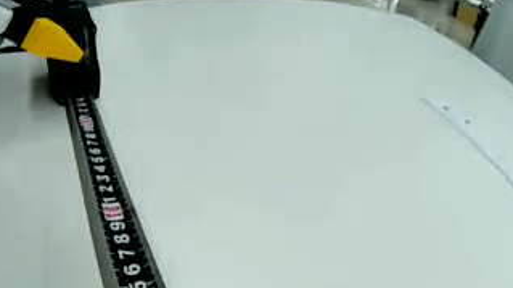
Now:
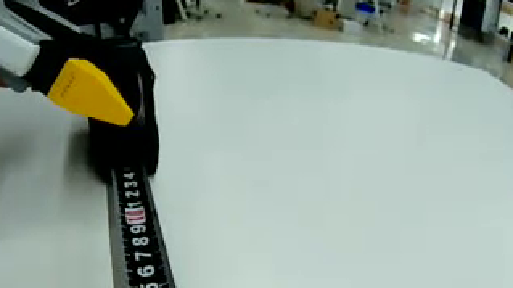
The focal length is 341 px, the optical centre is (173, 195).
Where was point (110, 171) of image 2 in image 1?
[67, 98]
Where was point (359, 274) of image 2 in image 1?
[260, 146]
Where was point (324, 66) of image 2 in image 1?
[243, 15]
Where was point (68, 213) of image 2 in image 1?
[37, 129]
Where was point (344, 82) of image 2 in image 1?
[260, 26]
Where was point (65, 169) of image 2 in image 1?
[30, 104]
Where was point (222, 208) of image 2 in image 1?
[153, 112]
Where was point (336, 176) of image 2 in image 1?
[244, 88]
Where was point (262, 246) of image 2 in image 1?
[184, 132]
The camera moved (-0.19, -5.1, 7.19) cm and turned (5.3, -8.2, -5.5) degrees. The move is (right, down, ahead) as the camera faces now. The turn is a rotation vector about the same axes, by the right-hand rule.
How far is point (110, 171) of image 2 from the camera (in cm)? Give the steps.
Match in image 1: (67, 98)
Lens distortion: too large to triangulate
Depth by eye ≈ 22.7 cm
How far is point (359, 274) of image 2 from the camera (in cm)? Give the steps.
Match in image 1: (260, 146)
Lens distortion: too large to triangulate
Depth by eye ≈ 16.9 cm
